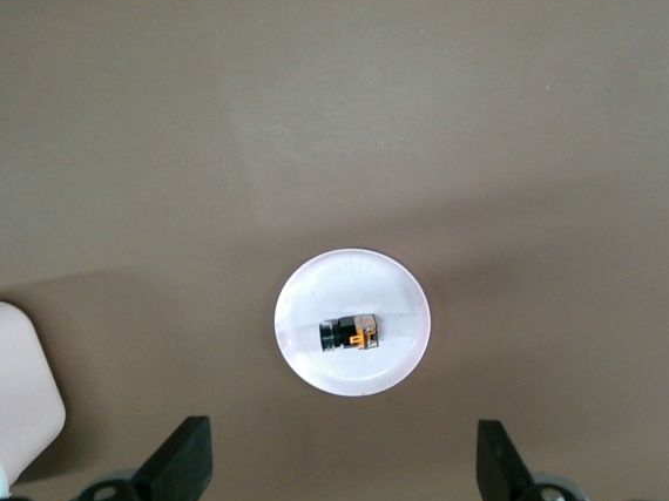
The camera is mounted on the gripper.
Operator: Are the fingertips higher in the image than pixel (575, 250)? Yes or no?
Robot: no
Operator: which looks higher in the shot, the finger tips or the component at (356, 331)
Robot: the component at (356, 331)
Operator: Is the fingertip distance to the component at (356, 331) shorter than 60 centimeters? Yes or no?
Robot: yes
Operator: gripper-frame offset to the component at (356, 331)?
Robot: 1.2 centimeters to the left, then 5.7 centimeters down, then 35.6 centimeters forward
